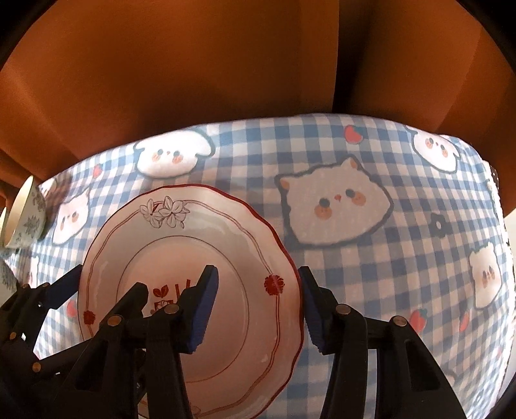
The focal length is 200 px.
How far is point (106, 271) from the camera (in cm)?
13.0
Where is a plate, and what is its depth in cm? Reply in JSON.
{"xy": [160, 240], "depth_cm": 14.4}
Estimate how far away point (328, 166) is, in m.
0.177
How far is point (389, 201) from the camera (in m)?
0.156
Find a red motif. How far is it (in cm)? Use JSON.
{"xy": [273, 284], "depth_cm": 10.8}
